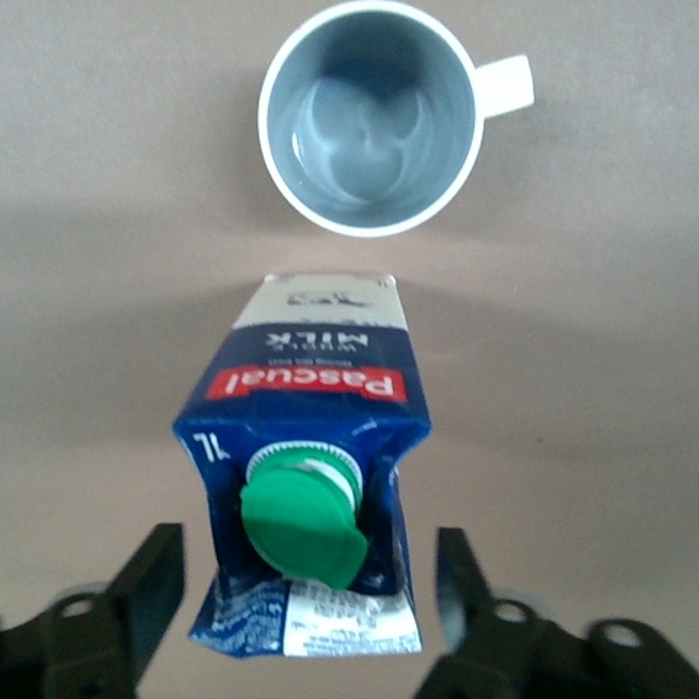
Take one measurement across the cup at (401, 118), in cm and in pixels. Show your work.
Physical size ≈ 8.1 cm
Endpoints: (258, 118), (482, 118)
Size in the image = 482 - 258 = 224 px
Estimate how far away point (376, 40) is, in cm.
23.9
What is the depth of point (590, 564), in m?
0.39
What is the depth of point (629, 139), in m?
0.30
